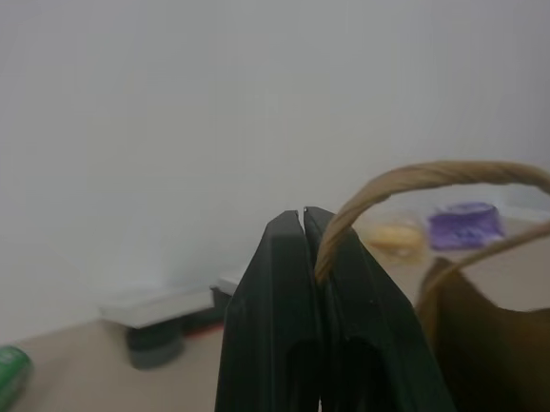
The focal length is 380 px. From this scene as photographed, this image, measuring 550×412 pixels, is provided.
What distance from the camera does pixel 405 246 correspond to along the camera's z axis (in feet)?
2.13

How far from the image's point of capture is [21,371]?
1.361 ft

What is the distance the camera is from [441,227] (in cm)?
70.6

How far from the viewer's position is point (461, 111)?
0.85 meters

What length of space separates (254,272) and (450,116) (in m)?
0.90

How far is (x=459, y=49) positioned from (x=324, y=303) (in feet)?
3.10

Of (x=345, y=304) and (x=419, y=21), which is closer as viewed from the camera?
(x=345, y=304)

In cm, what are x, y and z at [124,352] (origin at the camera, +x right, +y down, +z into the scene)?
(-20.0, 19.5, 49.0)

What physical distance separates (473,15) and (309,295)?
997 mm

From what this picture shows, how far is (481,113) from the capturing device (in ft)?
2.87

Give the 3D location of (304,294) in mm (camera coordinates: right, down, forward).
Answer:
(5, 14, 61)

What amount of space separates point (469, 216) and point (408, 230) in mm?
133

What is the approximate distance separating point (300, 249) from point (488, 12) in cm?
102.3

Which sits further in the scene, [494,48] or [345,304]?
[494,48]

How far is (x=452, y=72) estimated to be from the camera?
83.3cm

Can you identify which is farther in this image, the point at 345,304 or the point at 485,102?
the point at 485,102

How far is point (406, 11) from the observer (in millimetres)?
785

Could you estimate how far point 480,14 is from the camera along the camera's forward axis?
2.760 feet

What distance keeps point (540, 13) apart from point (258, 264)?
1.16 meters

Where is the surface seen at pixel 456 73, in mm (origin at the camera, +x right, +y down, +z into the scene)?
(409, -299, 837)

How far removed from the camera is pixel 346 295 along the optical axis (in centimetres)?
6.1
